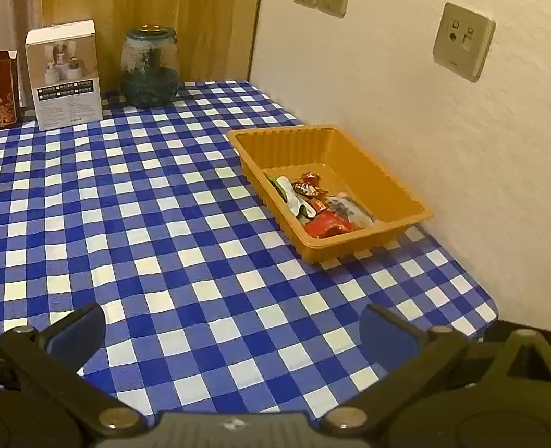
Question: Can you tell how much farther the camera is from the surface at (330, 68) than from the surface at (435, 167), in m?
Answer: 0.151

